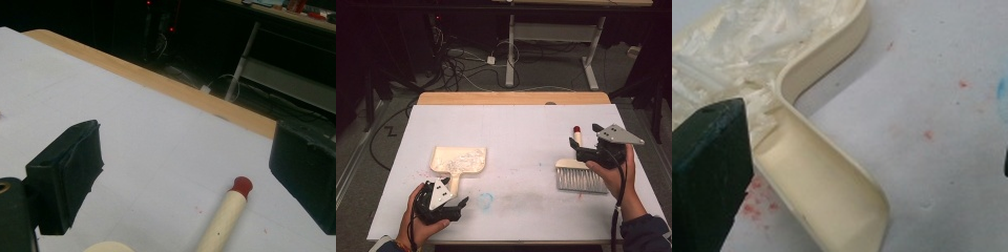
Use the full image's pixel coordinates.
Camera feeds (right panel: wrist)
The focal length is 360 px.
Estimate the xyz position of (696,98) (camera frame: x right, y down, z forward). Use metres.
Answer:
(-0.058, -0.011, 0.148)

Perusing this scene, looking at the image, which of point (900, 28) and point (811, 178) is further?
point (900, 28)

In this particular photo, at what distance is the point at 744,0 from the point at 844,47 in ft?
0.175

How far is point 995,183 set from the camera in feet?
0.412

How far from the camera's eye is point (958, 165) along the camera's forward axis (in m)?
0.133

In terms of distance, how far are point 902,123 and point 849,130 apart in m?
0.023

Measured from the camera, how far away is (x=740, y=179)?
10.0 centimetres

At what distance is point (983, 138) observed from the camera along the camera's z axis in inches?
5.38

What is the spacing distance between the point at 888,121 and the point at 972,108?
35 millimetres

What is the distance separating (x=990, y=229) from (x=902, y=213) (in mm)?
30

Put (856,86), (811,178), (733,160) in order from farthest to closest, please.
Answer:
1. (856,86)
2. (811,178)
3. (733,160)

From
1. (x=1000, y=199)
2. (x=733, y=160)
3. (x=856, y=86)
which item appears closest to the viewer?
(x=733, y=160)

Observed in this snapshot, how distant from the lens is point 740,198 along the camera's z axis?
0.099 metres

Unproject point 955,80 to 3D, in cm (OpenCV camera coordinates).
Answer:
(5.1, -2.0, 15.5)

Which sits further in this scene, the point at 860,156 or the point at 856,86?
the point at 856,86

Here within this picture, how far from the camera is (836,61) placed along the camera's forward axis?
0.173 m

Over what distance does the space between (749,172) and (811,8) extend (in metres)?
0.098

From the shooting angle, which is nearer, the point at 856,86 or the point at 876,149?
the point at 876,149

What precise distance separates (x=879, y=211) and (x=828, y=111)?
5.4 cm

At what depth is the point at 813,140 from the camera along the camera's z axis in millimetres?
153

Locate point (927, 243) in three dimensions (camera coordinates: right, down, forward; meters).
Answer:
(0.030, 0.040, 0.120)

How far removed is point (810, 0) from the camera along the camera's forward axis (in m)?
0.178

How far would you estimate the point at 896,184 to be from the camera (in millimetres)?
135
